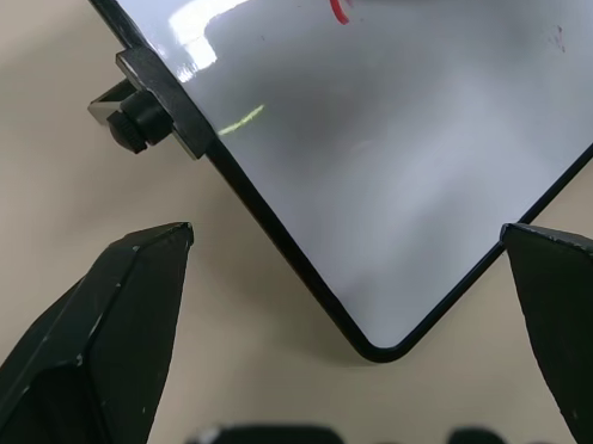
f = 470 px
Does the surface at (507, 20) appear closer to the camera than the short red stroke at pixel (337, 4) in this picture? No.
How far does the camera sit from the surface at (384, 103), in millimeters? About 146 mm.
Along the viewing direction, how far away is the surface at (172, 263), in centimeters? About 9.4 cm.
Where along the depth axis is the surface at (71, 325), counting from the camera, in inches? About 2.5 in.
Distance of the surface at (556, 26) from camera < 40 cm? Yes.
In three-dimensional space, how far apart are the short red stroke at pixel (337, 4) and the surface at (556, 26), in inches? About 3.6 in.
